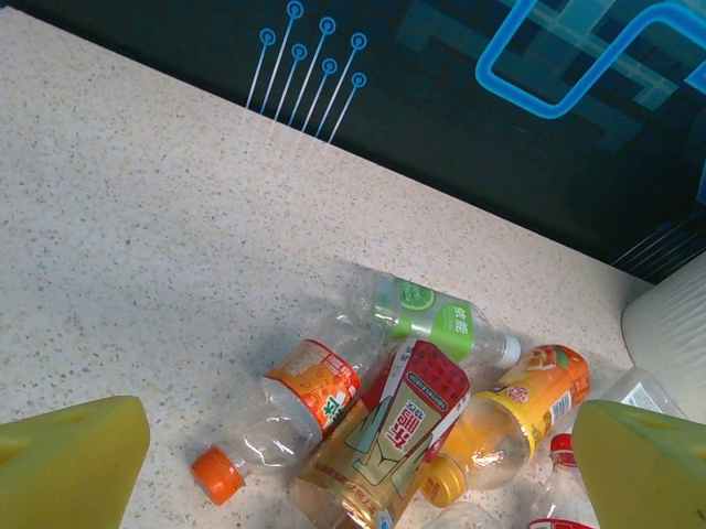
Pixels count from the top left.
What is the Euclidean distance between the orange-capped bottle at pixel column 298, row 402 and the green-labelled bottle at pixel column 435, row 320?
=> 140 millimetres
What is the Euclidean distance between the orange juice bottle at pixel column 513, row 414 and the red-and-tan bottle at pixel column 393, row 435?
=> 111 millimetres
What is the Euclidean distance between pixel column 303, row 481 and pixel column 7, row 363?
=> 195 millimetres
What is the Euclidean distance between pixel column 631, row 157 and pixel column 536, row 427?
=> 408 millimetres
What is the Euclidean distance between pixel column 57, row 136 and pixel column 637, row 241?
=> 757 millimetres
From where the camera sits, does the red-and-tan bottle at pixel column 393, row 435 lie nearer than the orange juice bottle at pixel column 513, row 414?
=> Yes
